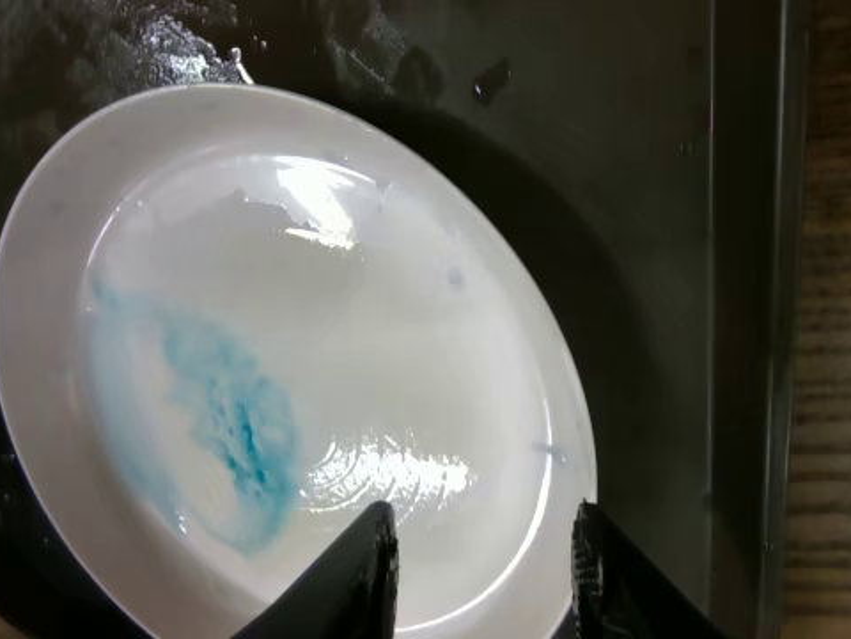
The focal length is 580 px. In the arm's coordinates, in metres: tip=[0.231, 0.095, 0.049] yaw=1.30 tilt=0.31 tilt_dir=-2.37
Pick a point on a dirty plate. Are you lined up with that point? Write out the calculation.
Dirty plate: at (282, 357)
Going straight down, the gripper lands at: (542, 399)
Offset right in the image ≈ -0.077 m
Offset up in the image ≈ 0.002 m
Image right, in the arm's axes = (cos(yaw), sin(yaw)) = (cos(1.30), sin(1.30)) = (0.267, 0.964)
Image up, in the arm's axes = (-sin(yaw), cos(yaw)) = (-0.964, 0.267)
Move = offset right · image right + offset up · image up = -0.077 · (0.267, 0.964) + 0.002 · (-0.964, 0.267) = (-0.022, -0.074) m
New position = tip + move = (0.231, 0.095) + (-0.022, -0.074) = (0.209, 0.021) m
Length of the move = √((-0.022)² + (-0.074)²) = 0.077 m
Lined up (within 0.02 m)? 0.077 ≥ 0.02, so no
